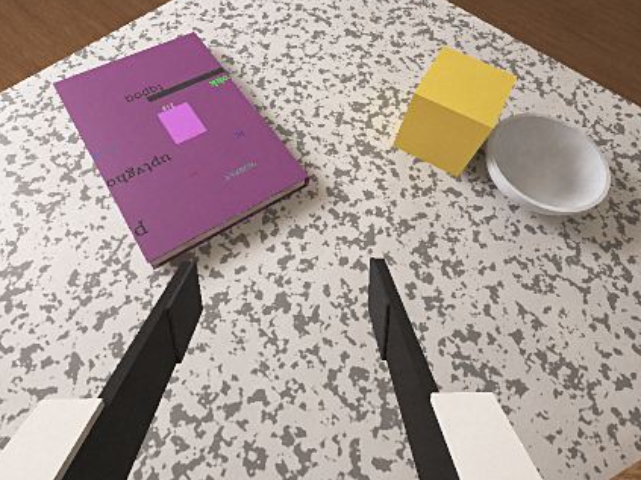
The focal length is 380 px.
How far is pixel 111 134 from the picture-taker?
0.266 meters

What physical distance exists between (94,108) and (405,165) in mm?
239

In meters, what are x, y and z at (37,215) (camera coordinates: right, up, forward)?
(-0.192, 0.017, 0.249)

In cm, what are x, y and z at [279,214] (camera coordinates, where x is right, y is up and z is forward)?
(-2.9, 1.8, 26.6)

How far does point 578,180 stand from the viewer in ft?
0.950

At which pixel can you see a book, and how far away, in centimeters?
[178,146], 26.7 centimeters

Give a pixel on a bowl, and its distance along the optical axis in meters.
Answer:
[546,164], 0.301 meters

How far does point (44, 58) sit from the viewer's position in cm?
153.9

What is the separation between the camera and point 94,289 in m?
0.233

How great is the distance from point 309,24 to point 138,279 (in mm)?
277

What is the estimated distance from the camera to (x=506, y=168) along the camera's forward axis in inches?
11.64

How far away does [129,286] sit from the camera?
0.235 meters

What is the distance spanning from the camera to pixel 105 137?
0.264 metres

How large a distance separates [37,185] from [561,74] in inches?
17.55

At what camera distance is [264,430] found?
0.211 m

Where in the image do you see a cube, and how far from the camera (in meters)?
[453,111], 0.247 meters

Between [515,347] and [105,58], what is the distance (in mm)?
385
